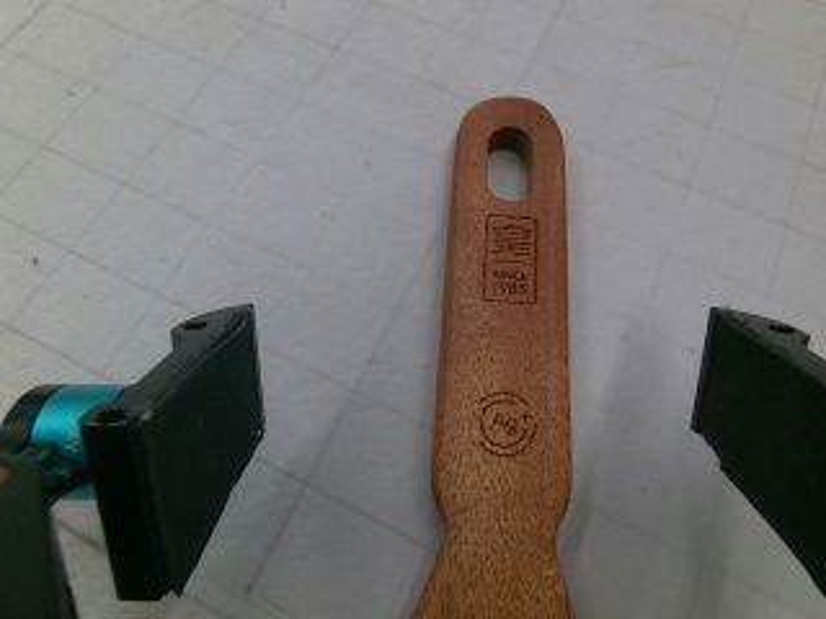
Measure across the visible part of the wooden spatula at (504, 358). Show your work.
Physical span ~ 2.4 cm
Edges: (442, 358), (566, 358)
Span in the image = 566 - 442 = 124 px
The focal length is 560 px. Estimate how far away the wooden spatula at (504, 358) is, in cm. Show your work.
Distance from the camera = focal length * physical span / span in the image = 560 * 2.4 / 124 = 10.8 cm
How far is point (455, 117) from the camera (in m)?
0.139
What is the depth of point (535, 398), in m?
0.105
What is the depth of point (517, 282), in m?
0.114
